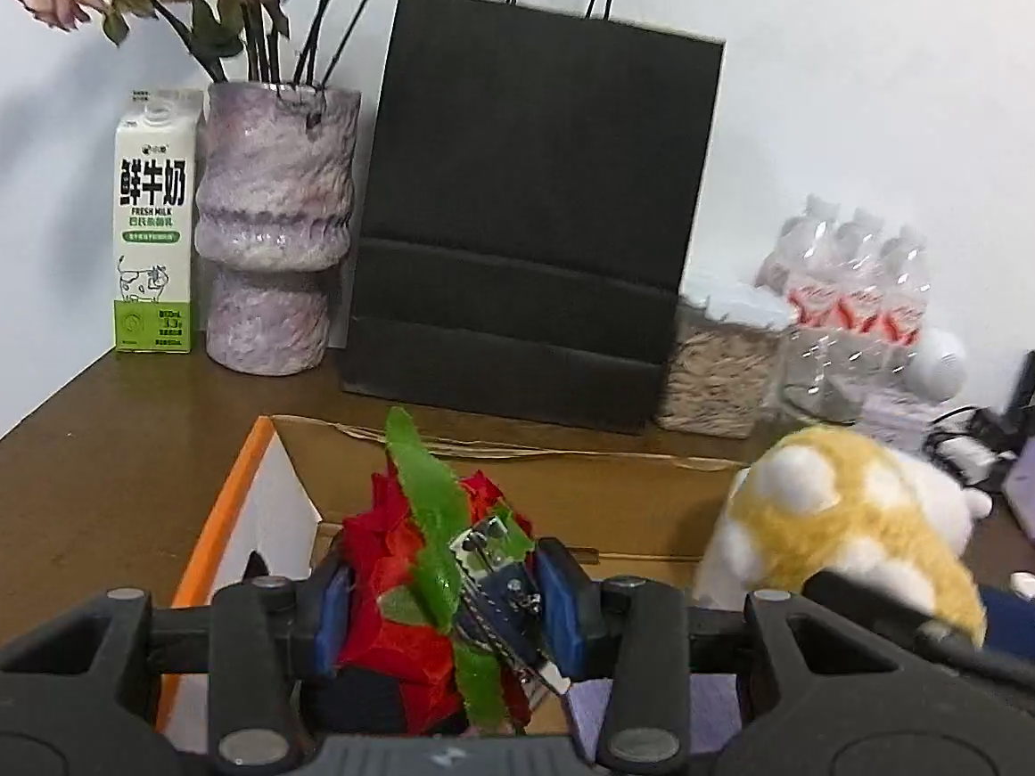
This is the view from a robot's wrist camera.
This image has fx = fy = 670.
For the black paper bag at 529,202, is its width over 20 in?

No.

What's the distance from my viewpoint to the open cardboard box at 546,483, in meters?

Somewhere near 0.364 m.

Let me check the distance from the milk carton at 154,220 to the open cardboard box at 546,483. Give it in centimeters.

It comes to 40.2 cm.

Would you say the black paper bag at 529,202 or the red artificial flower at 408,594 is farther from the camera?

It's the black paper bag.

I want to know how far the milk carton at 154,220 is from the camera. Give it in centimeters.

The camera is 52.5 cm from the milk carton at 154,220.

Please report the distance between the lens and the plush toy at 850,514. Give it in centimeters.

The depth is 16.1 cm.

